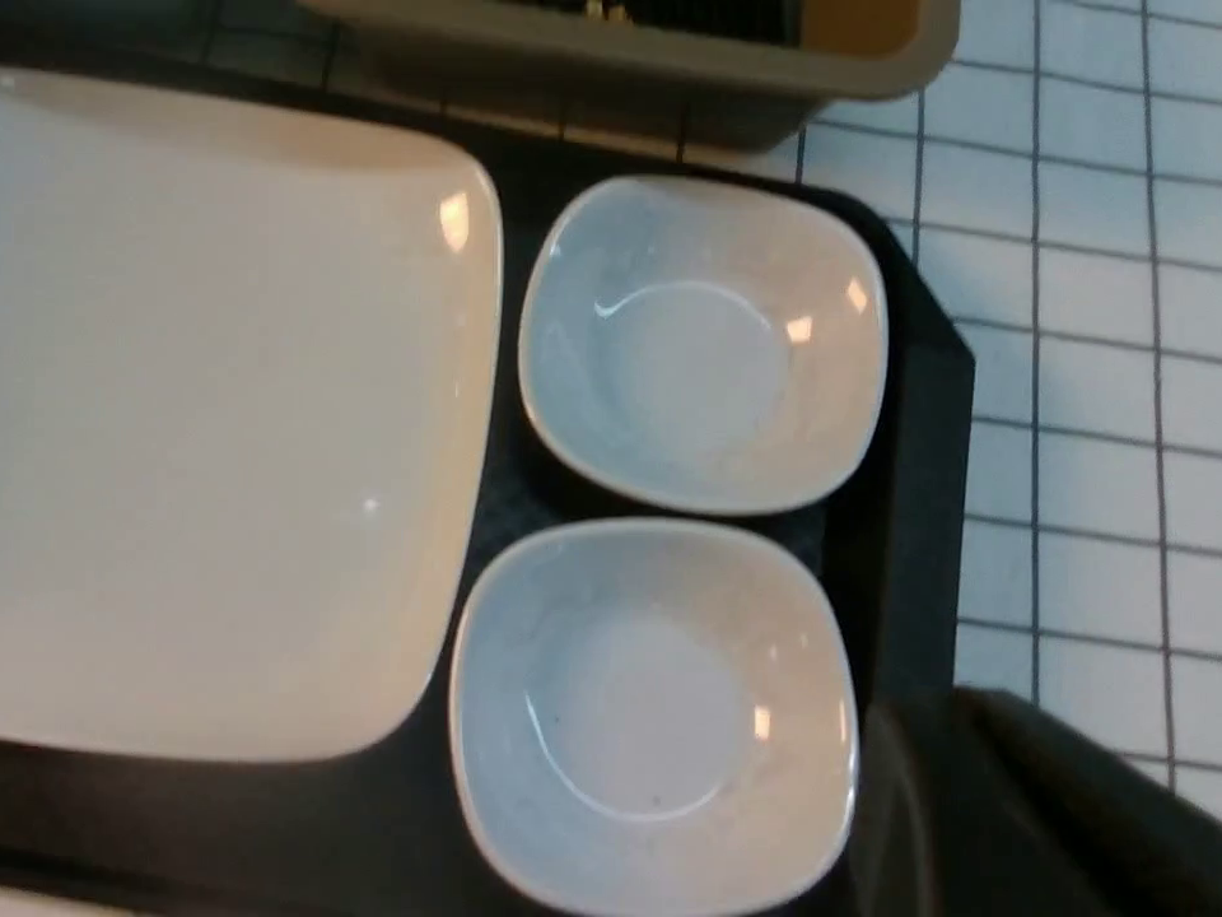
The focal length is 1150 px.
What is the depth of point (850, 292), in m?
0.411
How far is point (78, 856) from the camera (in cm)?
36.5
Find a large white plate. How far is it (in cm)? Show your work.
Position in the image: (98, 504)
Edge pixels: (50, 745), (162, 92)
Size in pixels = √((162 − 50)² + (745 − 92)²) = 663 px
True size ≈ 23.8 cm
Distance = focal length × true size / size in pixels = 1150 × 23.8 / 663 = 41.3 cm
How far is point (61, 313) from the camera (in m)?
0.414
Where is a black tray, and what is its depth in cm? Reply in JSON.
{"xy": [205, 838], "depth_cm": 36.9}
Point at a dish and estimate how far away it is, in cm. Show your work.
Position in the image: (703, 326)
Edge pixels: (525, 312), (883, 383)
Size in pixels = √((883 − 525)² + (383 − 312)²) = 365 px
True size ≈ 12.6 cm
Distance = focal length × true size / size in pixels = 1150 × 12.6 / 365 = 39.7 cm
